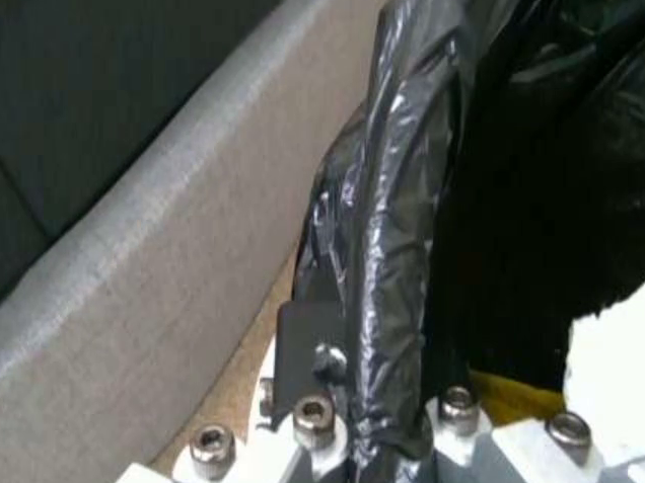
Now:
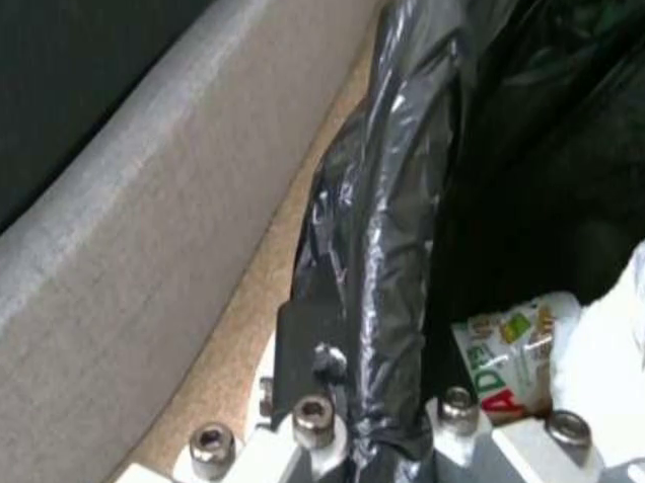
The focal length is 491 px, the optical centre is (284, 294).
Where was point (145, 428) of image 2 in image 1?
[178, 428]
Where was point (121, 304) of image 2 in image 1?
[163, 308]
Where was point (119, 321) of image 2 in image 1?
[161, 324]
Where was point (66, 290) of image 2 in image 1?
[117, 293]
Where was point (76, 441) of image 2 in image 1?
[117, 436]
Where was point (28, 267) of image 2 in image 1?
[85, 271]
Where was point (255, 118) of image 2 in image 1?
[290, 138]
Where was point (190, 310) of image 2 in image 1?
[224, 317]
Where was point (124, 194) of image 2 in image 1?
[171, 207]
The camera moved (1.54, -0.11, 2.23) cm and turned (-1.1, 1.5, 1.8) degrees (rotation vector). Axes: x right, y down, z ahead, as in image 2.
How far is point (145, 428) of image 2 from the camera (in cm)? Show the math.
Same point in image 1: (178, 428)
Lens distortion: small, but non-square pixels can throw off triangulation
Depth ≈ 44.0 cm
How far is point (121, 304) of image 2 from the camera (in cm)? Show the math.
Same point in image 1: (163, 308)
Lens distortion: small
Without the rotation = (163, 308) rotated by (1.1, -1.5, -1.8) degrees = (150, 303)
Shift in x = 150 - 121 = 29 px
Pixels from centre = 150 - 284 = -134 px
Depth = (focal length · move right - pixels from centre · move ahead) / shift = (491 · 1.54 - (-134) · 2.23) / 29 = (756.14 - (-298.82)) / 29 = 1054.96 / 29 = 36.4 cm
